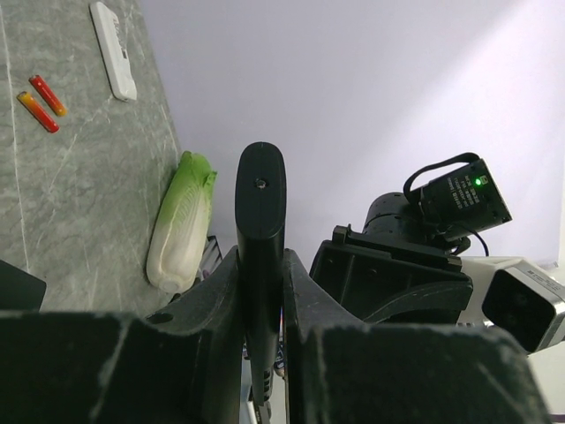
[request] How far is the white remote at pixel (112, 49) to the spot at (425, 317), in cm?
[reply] Around 51.8 centimetres.
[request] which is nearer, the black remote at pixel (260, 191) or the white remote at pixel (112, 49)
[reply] The black remote.
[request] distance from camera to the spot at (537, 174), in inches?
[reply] Around 30.8 inches.
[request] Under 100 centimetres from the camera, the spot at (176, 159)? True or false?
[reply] True.
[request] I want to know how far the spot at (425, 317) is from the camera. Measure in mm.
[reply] Around 231 millimetres.
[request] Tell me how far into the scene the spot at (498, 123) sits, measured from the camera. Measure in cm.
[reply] Around 74.9 centimetres.
